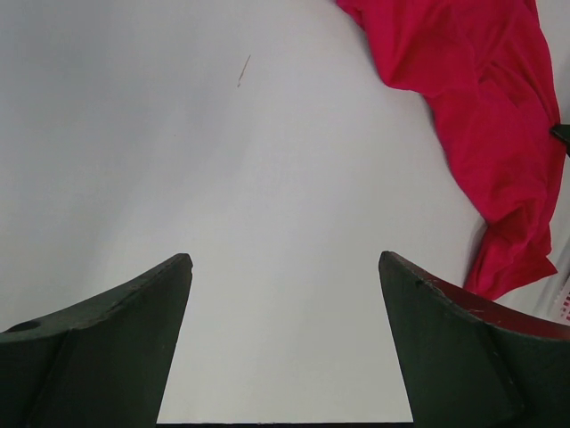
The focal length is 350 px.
The approach depth from the fingertips to the red cloth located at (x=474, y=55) is about 10.4 inches.
The sideways correction needed to align the end effector with the red cloth is 7.5 inches to the right.
